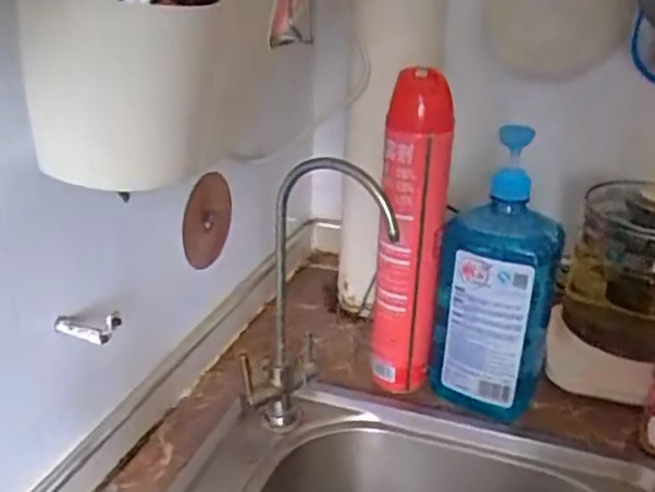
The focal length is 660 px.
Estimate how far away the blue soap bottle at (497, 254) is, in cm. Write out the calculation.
Opposite edges: (523, 125), (473, 410)
Actual span ≈ 28.2 cm
Apparent span = sqrt((523 - 473)^2 + (410 - 125)^2) = 289 px
Distance from the camera = focal length * actual span / apparent span = 660 * 28.2 / 289 = 64.4 cm
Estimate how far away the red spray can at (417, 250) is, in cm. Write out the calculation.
Opposite edges: (424, 66), (401, 392)
Actual span ≈ 32.7 cm
Apparent span = sqrt((424 - 401)^2 + (392 - 66)^2) = 327 px
Distance from the camera = focal length * actual span / apparent span = 660 * 32.7 / 327 = 66.0 cm
